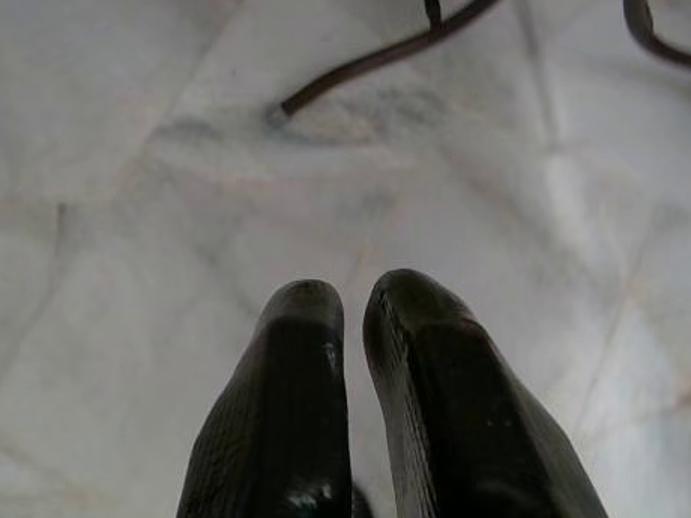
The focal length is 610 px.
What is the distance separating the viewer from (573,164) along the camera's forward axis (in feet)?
2.752

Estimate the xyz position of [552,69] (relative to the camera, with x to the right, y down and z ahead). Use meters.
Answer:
(0.293, -0.270, 0.880)

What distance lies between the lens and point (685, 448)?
0.729 meters

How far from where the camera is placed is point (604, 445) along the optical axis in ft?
2.371

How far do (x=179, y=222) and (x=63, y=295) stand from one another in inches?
6.55

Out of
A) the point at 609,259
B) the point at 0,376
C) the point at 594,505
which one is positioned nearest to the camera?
the point at 594,505

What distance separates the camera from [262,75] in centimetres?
84.2

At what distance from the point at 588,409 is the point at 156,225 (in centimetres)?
57.1

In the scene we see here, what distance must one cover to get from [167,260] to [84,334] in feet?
0.432

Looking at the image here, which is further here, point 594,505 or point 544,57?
point 544,57

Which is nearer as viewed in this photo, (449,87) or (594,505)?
(594,505)

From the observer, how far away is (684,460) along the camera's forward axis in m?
0.725

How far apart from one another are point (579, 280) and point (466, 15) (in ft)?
1.155

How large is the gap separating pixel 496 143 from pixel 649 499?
18.52 inches

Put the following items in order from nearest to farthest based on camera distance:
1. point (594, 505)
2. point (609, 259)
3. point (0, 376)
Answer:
point (594, 505)
point (0, 376)
point (609, 259)

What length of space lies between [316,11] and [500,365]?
88.8cm

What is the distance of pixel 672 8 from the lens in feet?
3.031

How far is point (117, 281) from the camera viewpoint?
2.428ft

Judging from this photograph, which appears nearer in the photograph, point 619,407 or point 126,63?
point 619,407

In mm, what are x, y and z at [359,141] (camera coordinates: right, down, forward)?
(19, -157, 818)

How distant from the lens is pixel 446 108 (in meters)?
0.846

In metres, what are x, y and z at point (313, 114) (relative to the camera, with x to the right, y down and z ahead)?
(-0.044, -0.196, 0.827)

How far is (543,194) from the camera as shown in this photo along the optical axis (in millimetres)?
819
